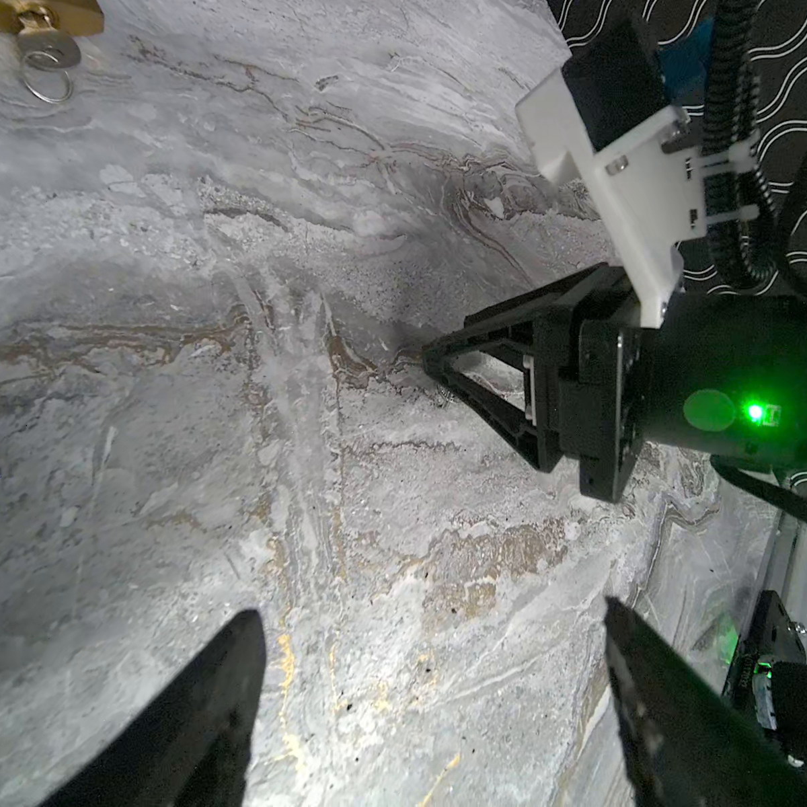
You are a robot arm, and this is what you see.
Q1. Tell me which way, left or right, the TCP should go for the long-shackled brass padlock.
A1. Left

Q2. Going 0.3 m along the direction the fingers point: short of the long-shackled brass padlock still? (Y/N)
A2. N

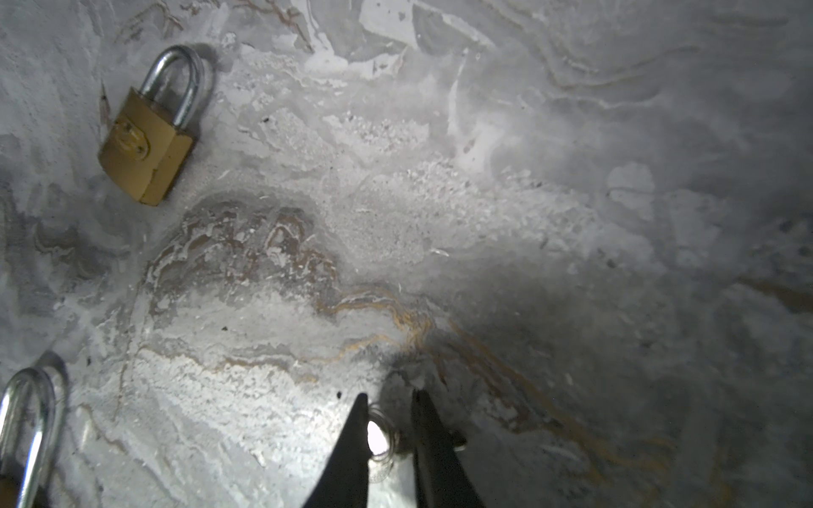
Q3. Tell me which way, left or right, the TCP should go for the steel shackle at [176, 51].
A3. Left

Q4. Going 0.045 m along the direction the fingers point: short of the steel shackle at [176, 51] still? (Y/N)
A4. Y

